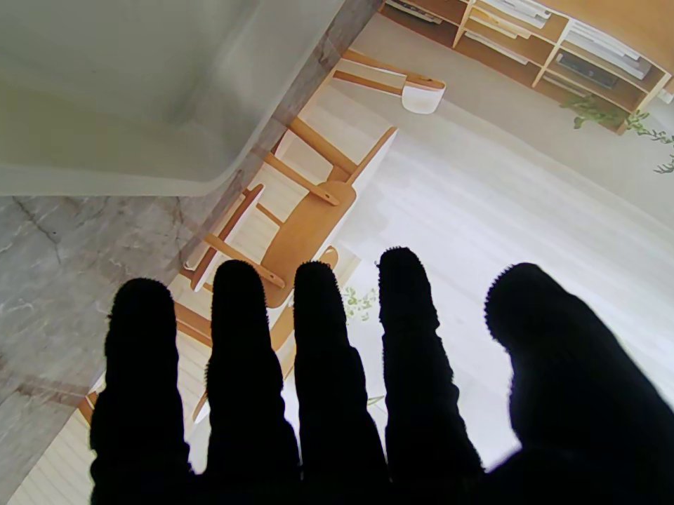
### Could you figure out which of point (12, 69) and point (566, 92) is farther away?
Point (566, 92).

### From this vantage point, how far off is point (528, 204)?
428mm.

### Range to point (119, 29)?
170mm.

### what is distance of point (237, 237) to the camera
483mm.

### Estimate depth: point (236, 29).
240mm.

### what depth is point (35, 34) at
141mm.

